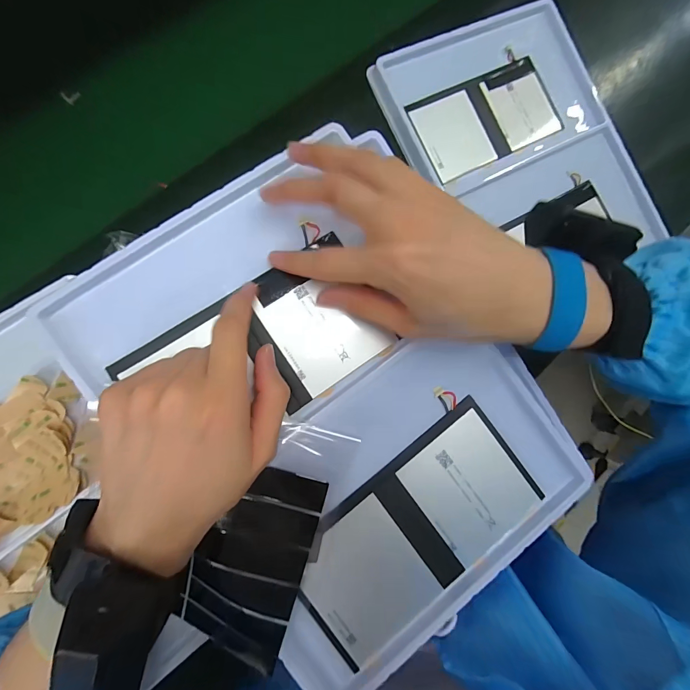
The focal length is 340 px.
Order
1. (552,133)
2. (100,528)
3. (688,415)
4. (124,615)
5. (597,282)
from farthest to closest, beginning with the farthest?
1. (552,133)
2. (688,415)
3. (597,282)
4. (100,528)
5. (124,615)

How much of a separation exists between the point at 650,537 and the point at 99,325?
38.4cm

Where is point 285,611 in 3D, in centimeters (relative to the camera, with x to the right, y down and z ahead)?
(-3.7, 16.6, 21.3)

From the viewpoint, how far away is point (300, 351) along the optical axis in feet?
0.78

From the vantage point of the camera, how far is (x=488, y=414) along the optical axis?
0.25 m

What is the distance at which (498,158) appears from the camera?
1.266ft

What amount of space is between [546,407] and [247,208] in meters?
0.26

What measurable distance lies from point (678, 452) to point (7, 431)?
1.675ft

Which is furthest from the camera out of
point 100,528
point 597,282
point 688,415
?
point 688,415

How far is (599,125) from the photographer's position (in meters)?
0.41

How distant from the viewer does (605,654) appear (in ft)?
0.56

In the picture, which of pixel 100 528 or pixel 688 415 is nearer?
pixel 100 528

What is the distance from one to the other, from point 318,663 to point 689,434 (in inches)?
11.28

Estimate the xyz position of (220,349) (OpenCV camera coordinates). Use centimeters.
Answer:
(-6.7, 0.3, 18.4)

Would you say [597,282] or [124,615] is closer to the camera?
[124,615]

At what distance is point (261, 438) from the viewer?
7.69 inches

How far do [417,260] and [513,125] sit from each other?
1.094 ft

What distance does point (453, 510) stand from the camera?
0.24 m

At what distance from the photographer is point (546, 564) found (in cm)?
23.1

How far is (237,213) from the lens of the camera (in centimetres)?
23.6

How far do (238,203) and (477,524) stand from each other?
0.910 ft

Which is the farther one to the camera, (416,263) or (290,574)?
(290,574)

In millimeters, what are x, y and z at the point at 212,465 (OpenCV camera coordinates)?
(-68, 62, 175)
